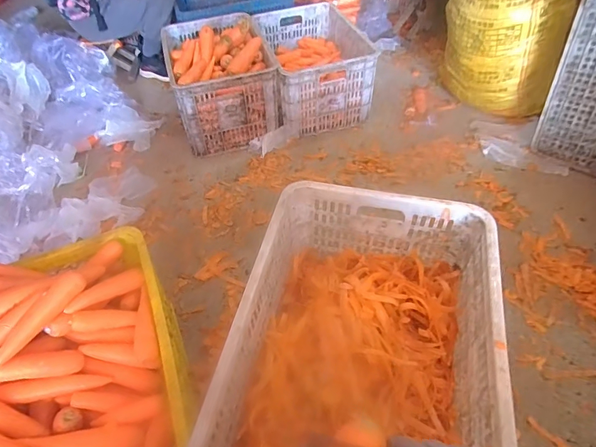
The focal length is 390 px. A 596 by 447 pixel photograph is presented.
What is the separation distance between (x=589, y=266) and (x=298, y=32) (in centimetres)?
150.1

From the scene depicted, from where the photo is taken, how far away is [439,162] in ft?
4.755

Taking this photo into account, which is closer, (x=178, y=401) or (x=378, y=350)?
(x=178, y=401)

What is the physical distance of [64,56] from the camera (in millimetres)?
1689

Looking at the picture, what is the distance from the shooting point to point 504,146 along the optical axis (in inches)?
58.70

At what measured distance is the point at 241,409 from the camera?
70.1 cm

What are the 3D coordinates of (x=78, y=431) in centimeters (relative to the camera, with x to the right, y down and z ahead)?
(-37.2, 35.0, 63.2)

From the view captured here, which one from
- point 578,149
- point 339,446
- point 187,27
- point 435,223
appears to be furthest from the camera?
point 187,27

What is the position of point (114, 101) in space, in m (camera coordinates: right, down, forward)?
(-0.817, -0.538, 1.702)

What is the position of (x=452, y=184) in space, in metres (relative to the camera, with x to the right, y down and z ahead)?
(0.517, -0.132, 1.369)

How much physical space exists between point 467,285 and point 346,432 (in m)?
0.613

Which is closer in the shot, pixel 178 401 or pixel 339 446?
pixel 339 446

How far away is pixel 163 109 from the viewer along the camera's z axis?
1.825 m

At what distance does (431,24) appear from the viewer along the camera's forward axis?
215.6 centimetres

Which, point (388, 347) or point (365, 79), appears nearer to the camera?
point (388, 347)

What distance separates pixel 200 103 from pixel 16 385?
1.014 meters

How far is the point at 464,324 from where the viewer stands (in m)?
0.802

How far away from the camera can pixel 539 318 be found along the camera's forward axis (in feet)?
3.320

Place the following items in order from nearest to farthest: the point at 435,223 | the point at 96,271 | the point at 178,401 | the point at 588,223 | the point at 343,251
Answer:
1. the point at 178,401
2. the point at 96,271
3. the point at 435,223
4. the point at 343,251
5. the point at 588,223

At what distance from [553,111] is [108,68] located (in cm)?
188.8

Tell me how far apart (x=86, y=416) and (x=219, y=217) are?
0.716 m

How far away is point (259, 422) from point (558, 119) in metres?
1.337

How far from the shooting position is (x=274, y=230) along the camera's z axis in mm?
799
